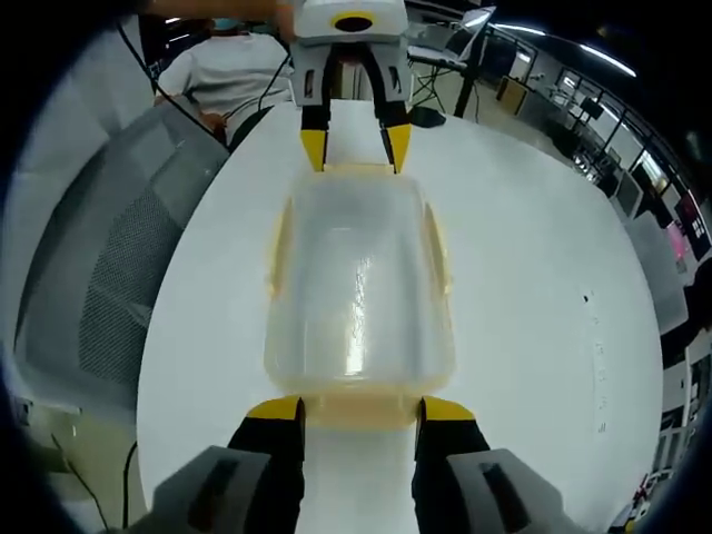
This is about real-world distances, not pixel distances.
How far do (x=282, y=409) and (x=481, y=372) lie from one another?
183 millimetres

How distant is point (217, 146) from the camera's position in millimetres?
302

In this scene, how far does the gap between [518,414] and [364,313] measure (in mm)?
193

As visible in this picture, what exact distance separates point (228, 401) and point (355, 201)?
0.239 metres

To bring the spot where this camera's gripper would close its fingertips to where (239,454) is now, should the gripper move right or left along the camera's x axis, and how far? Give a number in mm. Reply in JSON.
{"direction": "left", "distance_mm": 47}

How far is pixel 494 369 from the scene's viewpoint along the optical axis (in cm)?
19.0

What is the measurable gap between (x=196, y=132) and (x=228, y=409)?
402 mm

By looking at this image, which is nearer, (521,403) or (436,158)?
(521,403)

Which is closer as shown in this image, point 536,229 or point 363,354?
point 363,354

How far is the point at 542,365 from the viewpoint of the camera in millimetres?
191

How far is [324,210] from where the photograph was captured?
9.50 inches

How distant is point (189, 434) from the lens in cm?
14.4

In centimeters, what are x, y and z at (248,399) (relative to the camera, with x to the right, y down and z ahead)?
(-9.3, 10.0, 16.8)

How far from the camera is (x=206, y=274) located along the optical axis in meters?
0.219

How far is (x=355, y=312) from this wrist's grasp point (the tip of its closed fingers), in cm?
7.5

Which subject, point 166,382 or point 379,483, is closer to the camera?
point 379,483

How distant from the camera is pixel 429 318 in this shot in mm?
199

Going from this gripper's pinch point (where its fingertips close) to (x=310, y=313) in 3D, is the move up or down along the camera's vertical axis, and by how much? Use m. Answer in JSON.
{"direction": "up", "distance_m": 0.031}

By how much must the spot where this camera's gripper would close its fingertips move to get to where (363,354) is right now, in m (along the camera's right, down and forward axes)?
(-0.007, 0.001, 0.052)

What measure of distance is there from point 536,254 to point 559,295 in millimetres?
67

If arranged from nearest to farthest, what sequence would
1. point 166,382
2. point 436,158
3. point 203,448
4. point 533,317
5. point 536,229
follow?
point 203,448
point 166,382
point 533,317
point 536,229
point 436,158

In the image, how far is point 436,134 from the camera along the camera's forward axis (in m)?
0.384

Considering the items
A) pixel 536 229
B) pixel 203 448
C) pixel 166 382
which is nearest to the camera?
pixel 203 448

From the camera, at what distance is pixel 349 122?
14.89 inches

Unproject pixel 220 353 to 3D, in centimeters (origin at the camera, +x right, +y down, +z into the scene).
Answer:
(-12.6, 6.4, 18.4)

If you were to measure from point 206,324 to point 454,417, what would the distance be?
0.222m

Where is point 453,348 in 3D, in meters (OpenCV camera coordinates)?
(0.089, 0.060, 0.199)
